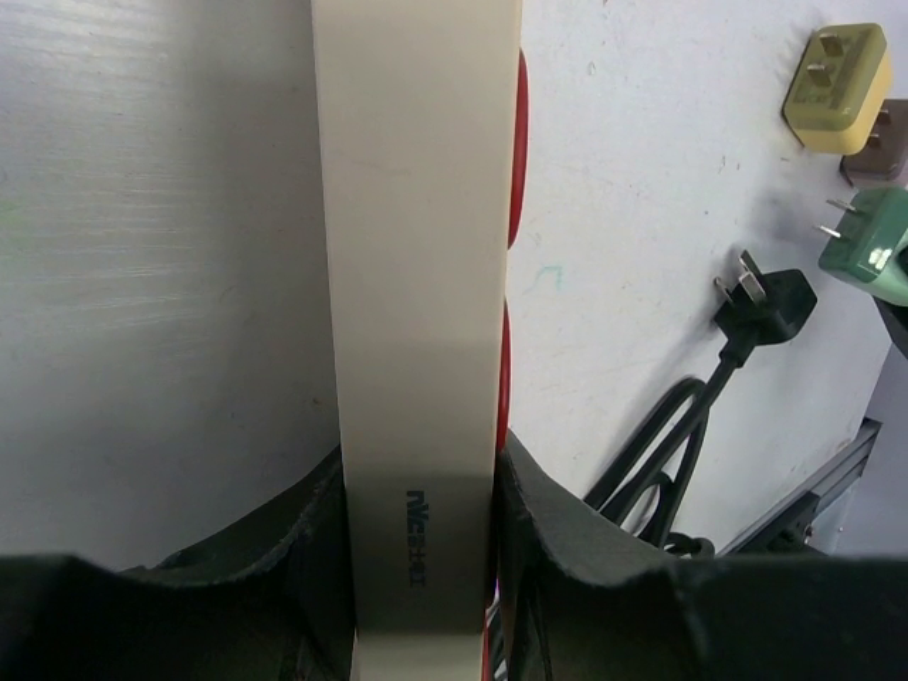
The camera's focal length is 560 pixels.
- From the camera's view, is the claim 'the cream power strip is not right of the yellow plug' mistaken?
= no
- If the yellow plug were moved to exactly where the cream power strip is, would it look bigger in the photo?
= yes
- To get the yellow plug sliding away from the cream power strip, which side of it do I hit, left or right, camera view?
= left
